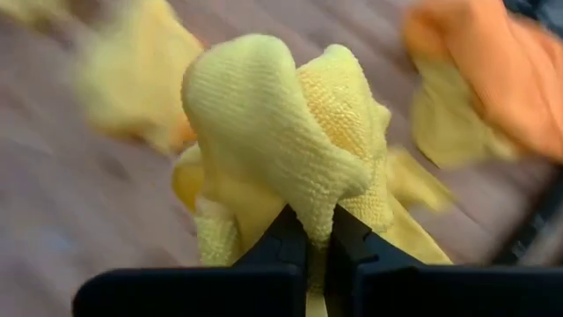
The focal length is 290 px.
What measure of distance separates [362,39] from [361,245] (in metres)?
0.36

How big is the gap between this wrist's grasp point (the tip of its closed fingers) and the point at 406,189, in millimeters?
253

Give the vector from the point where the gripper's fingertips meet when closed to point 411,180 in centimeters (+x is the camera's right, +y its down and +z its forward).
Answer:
(13.7, 0.6, 22.3)

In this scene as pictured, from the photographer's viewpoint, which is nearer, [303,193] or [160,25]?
[303,193]

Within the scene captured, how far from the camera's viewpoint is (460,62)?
29.3 cm

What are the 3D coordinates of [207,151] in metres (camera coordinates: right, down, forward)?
(-0.026, -0.003, 0.098)

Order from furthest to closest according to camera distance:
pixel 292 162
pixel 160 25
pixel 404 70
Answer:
1. pixel 404 70
2. pixel 160 25
3. pixel 292 162

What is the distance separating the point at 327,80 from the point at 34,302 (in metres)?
0.44

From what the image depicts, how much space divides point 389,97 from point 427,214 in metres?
0.15

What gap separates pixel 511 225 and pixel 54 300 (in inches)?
21.54

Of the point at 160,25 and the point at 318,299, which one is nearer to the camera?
the point at 318,299

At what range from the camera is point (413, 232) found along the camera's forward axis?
316mm

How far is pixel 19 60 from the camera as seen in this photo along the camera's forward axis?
384 mm

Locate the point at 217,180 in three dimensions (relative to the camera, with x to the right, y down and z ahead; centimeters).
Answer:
(-2.4, 0.7, 10.1)

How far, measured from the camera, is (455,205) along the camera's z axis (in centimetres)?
33.7

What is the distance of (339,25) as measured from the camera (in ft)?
1.23

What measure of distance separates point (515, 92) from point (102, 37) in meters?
0.45

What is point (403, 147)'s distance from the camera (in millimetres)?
348

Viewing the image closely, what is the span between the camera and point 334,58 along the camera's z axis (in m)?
0.10

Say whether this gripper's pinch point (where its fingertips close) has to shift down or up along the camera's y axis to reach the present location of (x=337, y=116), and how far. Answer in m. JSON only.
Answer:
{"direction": "up", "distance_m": 0.032}

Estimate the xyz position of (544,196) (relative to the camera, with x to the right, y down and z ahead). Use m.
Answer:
(0.304, 0.043, 0.331)

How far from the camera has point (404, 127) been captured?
0.35 m

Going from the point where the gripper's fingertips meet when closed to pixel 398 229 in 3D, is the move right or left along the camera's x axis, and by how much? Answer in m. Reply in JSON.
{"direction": "right", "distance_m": 0.117}

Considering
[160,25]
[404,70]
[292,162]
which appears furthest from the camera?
[404,70]

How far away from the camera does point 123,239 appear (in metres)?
0.34

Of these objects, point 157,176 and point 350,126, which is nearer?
point 350,126

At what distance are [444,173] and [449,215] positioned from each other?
0.164ft
